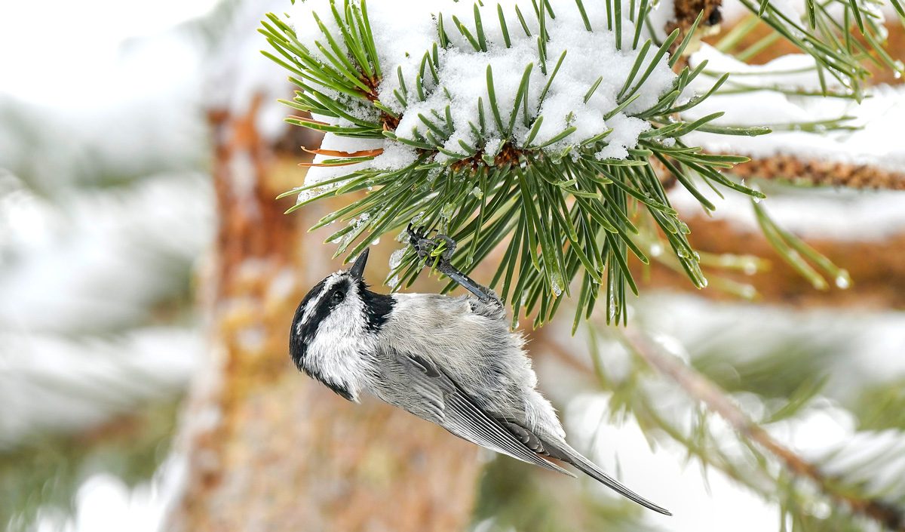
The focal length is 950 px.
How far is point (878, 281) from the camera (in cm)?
35.7
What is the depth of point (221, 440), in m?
0.318
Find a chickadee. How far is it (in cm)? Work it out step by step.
Position in the image: (436, 361)
Endpoints: (308, 293), (670, 513)
Apparent size = √((670 − 308)² + (513 − 293)²) = 424 px
Actual size ≈ 11.6 cm
Distance = focal length × actual size ÷ apparent size = 950 × 11.6 ÷ 424 = 26.0 cm
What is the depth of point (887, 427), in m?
0.262
